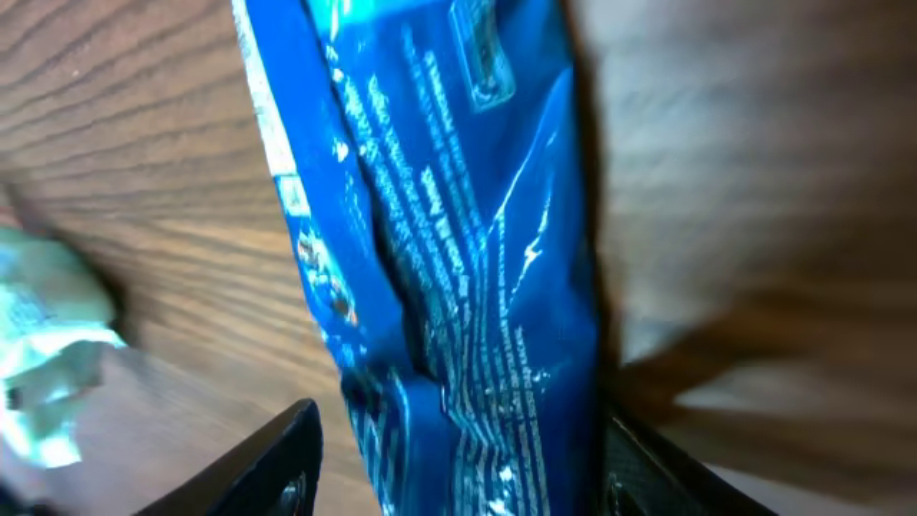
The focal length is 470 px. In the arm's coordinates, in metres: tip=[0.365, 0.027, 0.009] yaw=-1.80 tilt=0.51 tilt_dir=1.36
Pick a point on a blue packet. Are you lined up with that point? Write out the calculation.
Blue packet: pixel (411, 91)
Spot straight below the gripper: (453, 426)
Error right in the image ≈ -0.005 m
Error up in the image ≈ 0.065 m
Image right, in the arm's axes = (cos(yaw), sin(yaw)) = (cos(-1.80), sin(-1.80)) = (-0.227, -0.974)
Image up, in the arm's axes = (-sin(yaw), cos(yaw)) = (0.974, -0.227)
Move = error right × image right + error up × image up = -0.005 × (-0.227, -0.974) + 0.065 × (0.974, -0.227) = (0.064, -0.010) m
New position = tip + move = (0.365, 0.027) + (0.064, -0.010) = (0.429, 0.017) m
Length of the move = √(0.064² + (-0.010)²) = 0.065 m
Lined up (within 0.02 m)? 0.065 ≥ 0.02, so no
